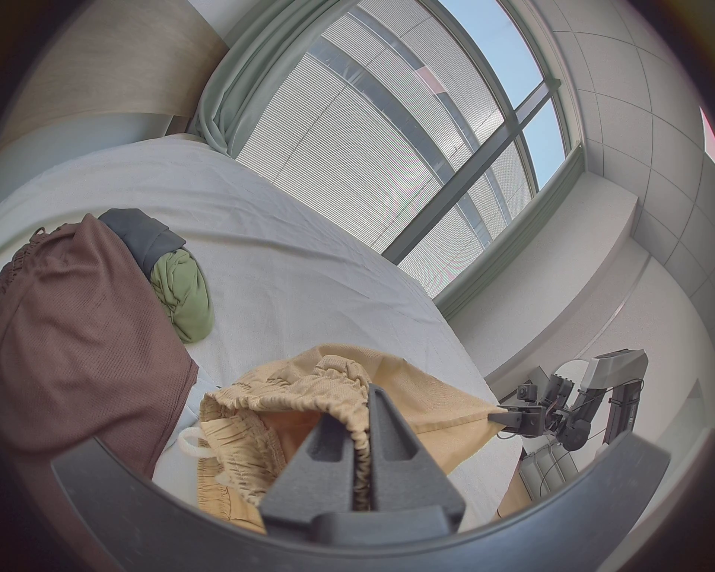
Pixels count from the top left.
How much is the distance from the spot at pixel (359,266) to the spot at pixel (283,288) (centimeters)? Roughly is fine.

They're about 51 centimeters apart.

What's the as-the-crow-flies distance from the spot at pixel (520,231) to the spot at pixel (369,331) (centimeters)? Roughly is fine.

Estimated: 202 centimeters.

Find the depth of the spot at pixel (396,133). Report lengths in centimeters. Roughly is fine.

The camera is 100 centimeters from the spot at pixel (396,133).

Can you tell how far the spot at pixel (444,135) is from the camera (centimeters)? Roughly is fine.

The camera is 106 centimeters from the spot at pixel (444,135).

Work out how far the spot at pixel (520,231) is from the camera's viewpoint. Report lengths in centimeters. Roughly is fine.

Approximately 153 centimeters.

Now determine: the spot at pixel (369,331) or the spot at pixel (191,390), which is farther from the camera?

The spot at pixel (369,331), it's more distant.

